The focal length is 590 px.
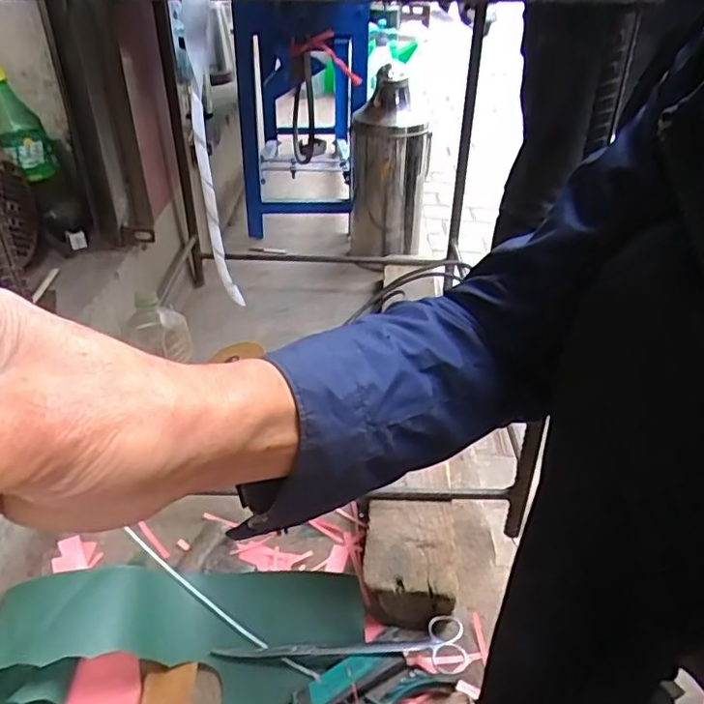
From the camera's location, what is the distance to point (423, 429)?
1.039 feet

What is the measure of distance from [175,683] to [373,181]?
0.992 metres

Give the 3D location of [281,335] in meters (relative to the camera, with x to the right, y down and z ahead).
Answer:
(-0.128, -0.031, 1.082)

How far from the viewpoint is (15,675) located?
20.33 inches

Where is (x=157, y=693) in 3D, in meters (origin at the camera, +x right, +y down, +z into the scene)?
(-0.183, 0.321, 0.555)

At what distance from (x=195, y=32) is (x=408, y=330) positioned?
0.261 m

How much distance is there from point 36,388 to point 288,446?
115mm

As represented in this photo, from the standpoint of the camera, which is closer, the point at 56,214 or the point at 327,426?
the point at 327,426

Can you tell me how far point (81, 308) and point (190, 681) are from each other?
50.9 centimetres

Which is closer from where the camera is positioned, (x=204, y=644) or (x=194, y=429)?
(x=194, y=429)

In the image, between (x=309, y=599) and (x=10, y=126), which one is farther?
(x=10, y=126)

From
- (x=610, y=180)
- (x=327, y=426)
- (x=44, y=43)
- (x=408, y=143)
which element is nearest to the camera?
(x=327, y=426)

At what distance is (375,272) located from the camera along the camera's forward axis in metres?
1.250

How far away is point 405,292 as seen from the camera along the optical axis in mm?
1071

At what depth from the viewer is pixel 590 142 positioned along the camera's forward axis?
18.05 inches

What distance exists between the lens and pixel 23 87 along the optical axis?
35.01 inches

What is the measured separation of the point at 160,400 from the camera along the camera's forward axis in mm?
190

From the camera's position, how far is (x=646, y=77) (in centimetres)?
42.4

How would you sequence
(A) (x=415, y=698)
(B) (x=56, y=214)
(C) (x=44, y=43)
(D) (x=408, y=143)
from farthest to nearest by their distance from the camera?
(D) (x=408, y=143), (B) (x=56, y=214), (C) (x=44, y=43), (A) (x=415, y=698)

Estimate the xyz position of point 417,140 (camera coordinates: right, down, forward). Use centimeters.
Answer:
(12.6, -40.9, 114.5)

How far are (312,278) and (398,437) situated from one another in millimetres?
981

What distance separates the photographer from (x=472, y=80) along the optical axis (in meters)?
0.995

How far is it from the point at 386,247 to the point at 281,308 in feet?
0.935
